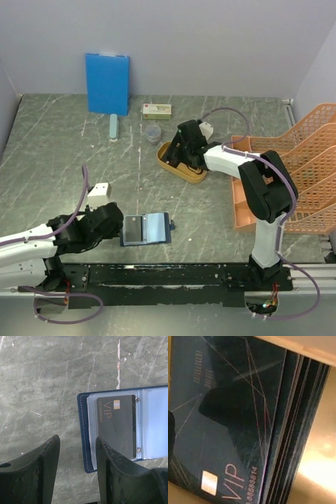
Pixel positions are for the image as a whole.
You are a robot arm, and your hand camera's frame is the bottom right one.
Query: Distance of the spot at pixel (326, 451) relative to the spot at pixel (320, 446), in mm? Format: JSON
Result: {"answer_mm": 3}
Query: How much distance separates the camera from the spot at pixel (326, 451), in mm? Format: JSON
Result: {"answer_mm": 163}
Query: Under 250 mm from the camera, the spot at pixel (189, 413)? Format: JSON
Result: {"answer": true}
Query: Tell me whether the spot at pixel (182, 448) is closer to the camera than the spot at pixel (309, 400). Format: JSON
Result: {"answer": false}
